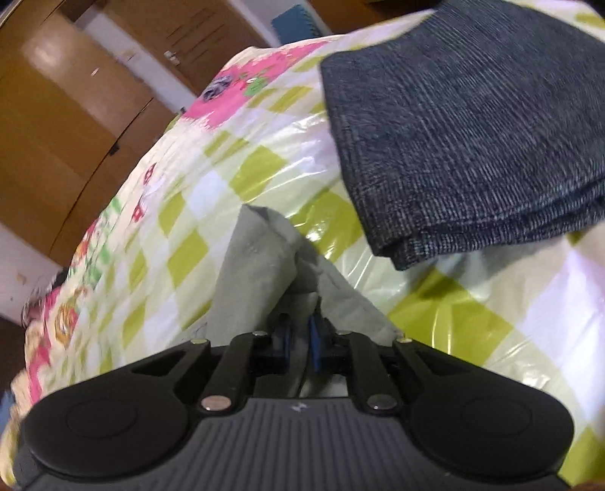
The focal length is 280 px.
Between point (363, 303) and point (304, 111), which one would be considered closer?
point (363, 303)

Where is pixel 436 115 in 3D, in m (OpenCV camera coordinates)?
(0.069, -0.069, 0.116)

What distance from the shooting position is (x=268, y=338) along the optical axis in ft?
0.322

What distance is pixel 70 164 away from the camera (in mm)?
1531

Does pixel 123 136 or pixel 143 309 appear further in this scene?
pixel 123 136

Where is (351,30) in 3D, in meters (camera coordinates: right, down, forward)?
(0.228, -0.971, 0.926)

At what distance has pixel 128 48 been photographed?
1658 mm

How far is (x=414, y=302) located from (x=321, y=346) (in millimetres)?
53

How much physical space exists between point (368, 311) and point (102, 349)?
0.400 m

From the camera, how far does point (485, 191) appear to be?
0.091m

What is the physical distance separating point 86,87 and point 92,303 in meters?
1.889

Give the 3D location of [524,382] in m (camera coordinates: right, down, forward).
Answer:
(0.084, 0.048, 0.071)

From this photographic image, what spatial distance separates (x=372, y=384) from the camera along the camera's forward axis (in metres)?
0.062

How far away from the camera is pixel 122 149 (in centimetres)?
171.6

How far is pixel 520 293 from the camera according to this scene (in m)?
0.088

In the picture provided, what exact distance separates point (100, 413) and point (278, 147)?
25.4cm

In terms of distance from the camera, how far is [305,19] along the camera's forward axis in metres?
1.563

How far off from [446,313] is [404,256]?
35 mm

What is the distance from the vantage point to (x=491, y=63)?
4.21 inches

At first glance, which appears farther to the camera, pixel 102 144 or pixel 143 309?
pixel 102 144

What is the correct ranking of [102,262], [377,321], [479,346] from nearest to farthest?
1. [479,346]
2. [377,321]
3. [102,262]

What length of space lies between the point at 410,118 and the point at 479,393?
0.124 metres

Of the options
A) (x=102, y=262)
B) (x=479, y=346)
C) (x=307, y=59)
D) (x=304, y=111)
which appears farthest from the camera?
(x=102, y=262)
